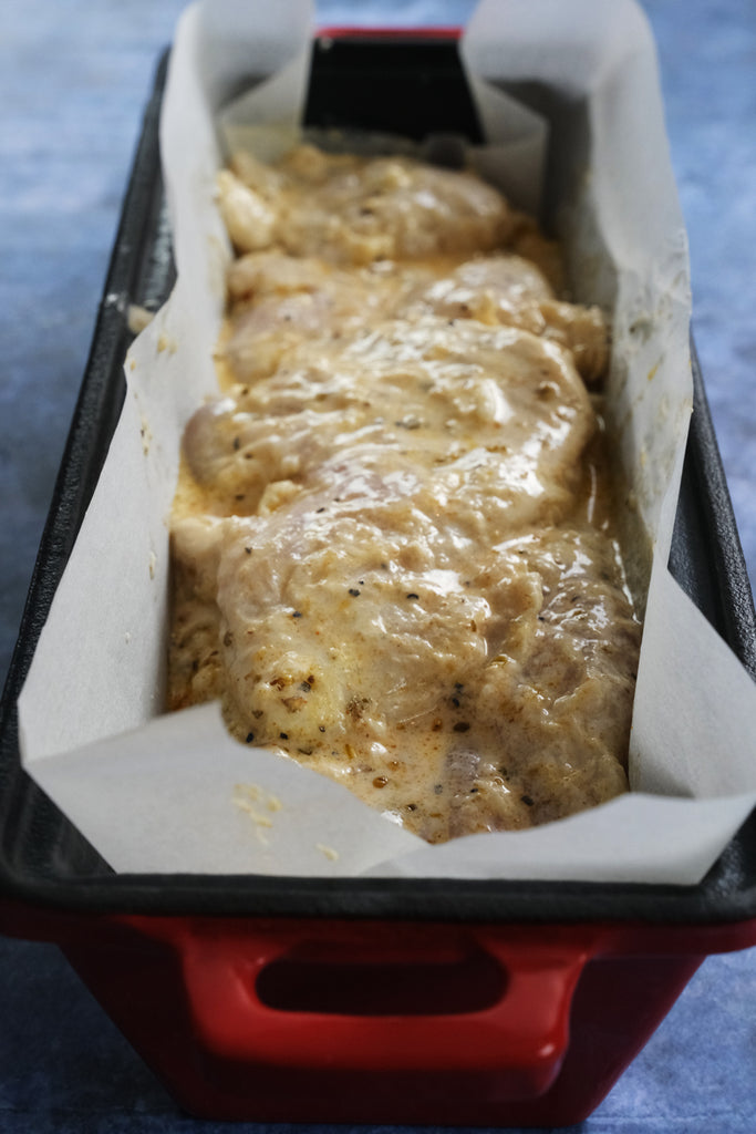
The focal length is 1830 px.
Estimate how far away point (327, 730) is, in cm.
39.0
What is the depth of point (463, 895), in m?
0.324
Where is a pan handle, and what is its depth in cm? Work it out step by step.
Location: (396, 1035)
Opposite edges: (193, 1008), (567, 1019)
Size in pixels = √((567 − 193)² + (1019 − 1008)²) = 374 px
Real size ≈ 7.0 cm
Distance from the camera = focal length × real size ÷ size in pixels = 1830 × 7.0 ÷ 374 = 34.3 cm
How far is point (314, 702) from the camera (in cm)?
38.9
